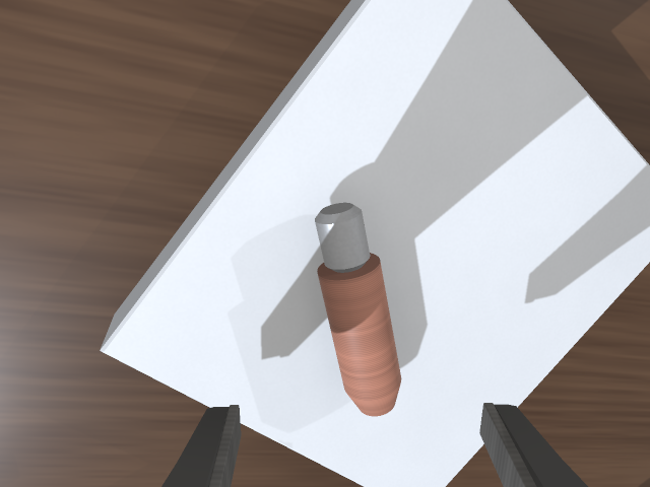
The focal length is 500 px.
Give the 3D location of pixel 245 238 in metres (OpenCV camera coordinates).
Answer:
(-0.018, -0.001, 0.115)

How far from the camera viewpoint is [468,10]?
0.110m

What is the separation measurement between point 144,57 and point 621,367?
0.616 ft

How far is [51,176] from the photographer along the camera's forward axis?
0.122 meters

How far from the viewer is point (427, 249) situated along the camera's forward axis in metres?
0.126

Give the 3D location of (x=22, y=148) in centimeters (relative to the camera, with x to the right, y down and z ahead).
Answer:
(-7.2, -2.3, 11.8)

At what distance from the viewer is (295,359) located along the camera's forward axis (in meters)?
0.128

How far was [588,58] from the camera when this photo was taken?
0.142 metres

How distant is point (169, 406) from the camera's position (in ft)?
0.487

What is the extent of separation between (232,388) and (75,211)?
0.196 feet

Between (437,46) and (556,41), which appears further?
(556,41)

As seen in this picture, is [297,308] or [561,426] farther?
[561,426]

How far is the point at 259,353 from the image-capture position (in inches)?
4.94

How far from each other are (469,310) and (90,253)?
0.333 ft

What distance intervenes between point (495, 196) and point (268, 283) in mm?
61

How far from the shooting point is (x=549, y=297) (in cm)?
13.9

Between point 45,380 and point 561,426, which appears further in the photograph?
point 561,426
